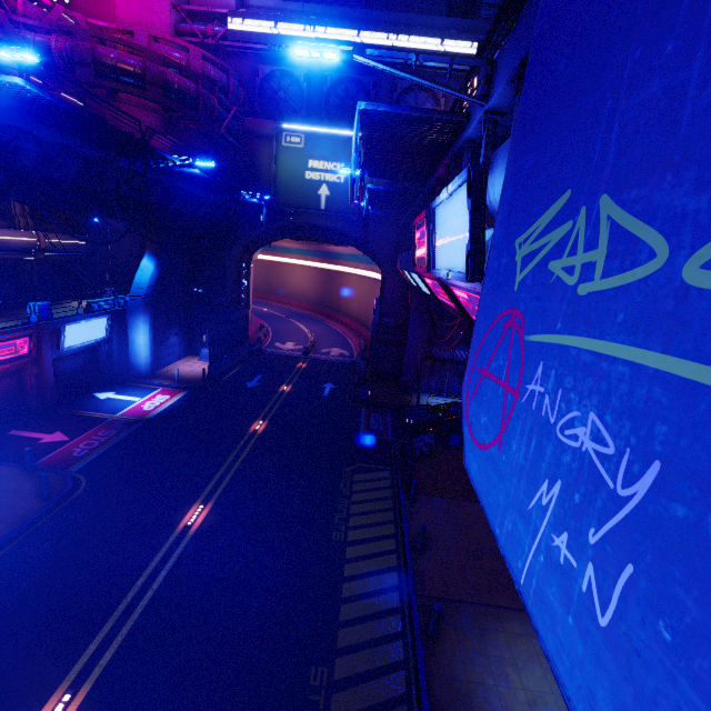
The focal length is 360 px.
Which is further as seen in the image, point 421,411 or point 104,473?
point 421,411

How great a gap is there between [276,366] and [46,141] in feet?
70.6

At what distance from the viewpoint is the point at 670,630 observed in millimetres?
1478

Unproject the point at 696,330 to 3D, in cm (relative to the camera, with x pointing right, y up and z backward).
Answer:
(146, 11, -153)

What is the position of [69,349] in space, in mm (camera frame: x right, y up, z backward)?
(-16509, 353, -20516)

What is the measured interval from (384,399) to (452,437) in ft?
17.9

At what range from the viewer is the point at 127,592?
10.1 m

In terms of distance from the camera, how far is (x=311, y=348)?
37.2 meters

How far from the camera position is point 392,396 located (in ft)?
88.3

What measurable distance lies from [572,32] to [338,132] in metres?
26.5

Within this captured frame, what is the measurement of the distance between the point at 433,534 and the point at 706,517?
13603 millimetres

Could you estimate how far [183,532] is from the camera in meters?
12.4

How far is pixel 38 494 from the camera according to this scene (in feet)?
43.1

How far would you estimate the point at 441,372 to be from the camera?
27781 millimetres

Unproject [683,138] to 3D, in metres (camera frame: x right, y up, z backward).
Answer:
(1.58, 1.05, -1.71)

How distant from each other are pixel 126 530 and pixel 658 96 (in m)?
15.9

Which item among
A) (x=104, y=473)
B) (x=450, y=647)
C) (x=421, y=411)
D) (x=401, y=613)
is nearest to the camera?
(x=450, y=647)

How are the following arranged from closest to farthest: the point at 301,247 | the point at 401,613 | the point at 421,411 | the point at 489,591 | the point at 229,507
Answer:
the point at 401,613, the point at 489,591, the point at 229,507, the point at 421,411, the point at 301,247

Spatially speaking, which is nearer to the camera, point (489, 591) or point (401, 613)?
point (401, 613)

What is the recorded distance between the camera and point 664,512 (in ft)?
5.15

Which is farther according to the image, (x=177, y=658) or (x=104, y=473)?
(x=104, y=473)

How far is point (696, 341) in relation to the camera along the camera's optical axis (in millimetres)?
1521

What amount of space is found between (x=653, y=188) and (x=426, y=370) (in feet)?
86.1
